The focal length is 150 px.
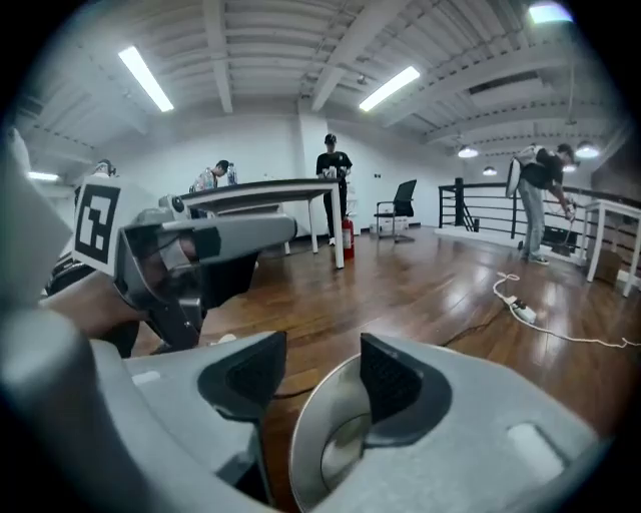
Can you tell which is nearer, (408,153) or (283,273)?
(283,273)

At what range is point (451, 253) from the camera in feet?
4.461

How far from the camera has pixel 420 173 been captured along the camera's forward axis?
12.025 ft

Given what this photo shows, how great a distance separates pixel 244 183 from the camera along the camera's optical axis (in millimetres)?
876

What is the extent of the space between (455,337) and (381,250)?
1.361 m

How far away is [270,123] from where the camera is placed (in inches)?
85.79

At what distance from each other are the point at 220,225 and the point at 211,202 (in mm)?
1143

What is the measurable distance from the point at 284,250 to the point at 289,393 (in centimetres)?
195.1

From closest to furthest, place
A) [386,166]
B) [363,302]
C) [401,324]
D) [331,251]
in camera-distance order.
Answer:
[401,324] → [363,302] → [331,251] → [386,166]

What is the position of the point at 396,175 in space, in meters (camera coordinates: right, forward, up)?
(1.885, 3.415, 2.100)

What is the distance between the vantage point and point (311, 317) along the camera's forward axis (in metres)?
0.696

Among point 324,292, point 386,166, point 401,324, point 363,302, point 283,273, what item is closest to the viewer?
point 401,324

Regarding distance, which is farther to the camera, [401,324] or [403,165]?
[403,165]

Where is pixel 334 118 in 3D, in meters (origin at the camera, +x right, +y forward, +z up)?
(0.226, 2.493, 2.879)

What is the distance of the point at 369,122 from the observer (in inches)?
109.44

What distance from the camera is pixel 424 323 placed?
549mm

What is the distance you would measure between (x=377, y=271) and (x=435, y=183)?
489.0 centimetres

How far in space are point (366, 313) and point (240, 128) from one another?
11.000 feet

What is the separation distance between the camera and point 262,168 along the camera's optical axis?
7.882ft

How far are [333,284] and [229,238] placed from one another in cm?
95.5

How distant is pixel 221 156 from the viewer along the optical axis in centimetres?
208.1

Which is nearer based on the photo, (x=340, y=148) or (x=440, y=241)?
(x=440, y=241)

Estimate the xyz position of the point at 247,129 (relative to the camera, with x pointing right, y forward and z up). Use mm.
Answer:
(-1356, 2079, 2296)
